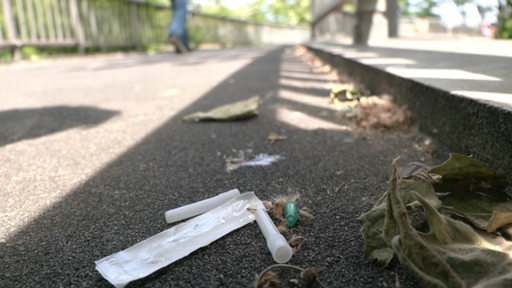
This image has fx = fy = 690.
Prompt: In this image, is the spot at pixel [140, 219] over 31 inches away from the camera?
Response: no

Prompt: Would you say the plastic syringe barrel at pixel [199, 206] sits under 20 inches away from the camera?
Response: yes

Prompt: Please report the distance between the lens and the spot at pixel [261, 244]. (Unit: inches) No need to be exact. Number only.
Response: 13

Prompt: For this image, is the spot at pixel [83, 237] less than 10 inches away from the camera?
Response: no

Prompt: Distance, the plastic syringe barrel at pixel [199, 206] to the spot at pixel [261, 244]? (Unit: inches) No need to be exact. Number only.
Response: 2

